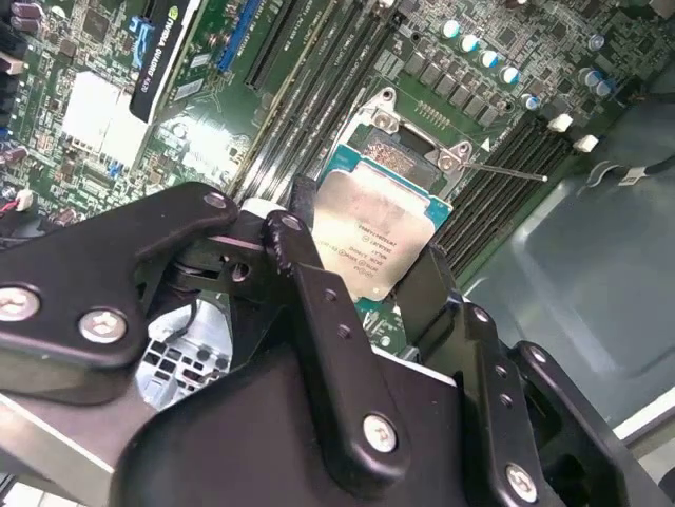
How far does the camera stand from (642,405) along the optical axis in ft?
0.47

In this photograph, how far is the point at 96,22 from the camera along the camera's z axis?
0.22 meters

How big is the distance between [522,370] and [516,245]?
0.18 meters

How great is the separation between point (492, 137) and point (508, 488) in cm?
22.1

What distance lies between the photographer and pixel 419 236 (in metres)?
0.14

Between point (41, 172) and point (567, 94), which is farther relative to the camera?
point (41, 172)

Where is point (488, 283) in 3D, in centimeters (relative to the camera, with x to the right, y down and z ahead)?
(10.1, 2.1, 27.6)

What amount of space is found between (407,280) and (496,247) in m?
0.16

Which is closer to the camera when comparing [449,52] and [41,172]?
[449,52]

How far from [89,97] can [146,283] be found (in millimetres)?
205

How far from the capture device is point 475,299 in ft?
0.92

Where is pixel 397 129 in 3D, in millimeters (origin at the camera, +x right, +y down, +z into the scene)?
(36, -71, 244)

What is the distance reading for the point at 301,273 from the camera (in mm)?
87

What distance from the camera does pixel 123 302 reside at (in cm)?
6.5

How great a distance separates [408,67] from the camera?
0.23 metres

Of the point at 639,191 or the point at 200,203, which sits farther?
the point at 639,191

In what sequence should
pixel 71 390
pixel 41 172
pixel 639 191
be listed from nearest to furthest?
pixel 71 390 < pixel 639 191 < pixel 41 172

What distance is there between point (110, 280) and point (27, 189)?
269 mm

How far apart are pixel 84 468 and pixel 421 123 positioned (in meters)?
0.23

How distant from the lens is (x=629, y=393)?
153 mm

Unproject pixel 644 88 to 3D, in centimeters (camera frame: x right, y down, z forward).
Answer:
(17.0, -9.0, 22.8)

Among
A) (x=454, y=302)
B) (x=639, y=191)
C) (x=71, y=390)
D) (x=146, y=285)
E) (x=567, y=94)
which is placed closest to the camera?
(x=71, y=390)

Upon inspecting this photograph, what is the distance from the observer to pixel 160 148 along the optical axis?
0.26 m
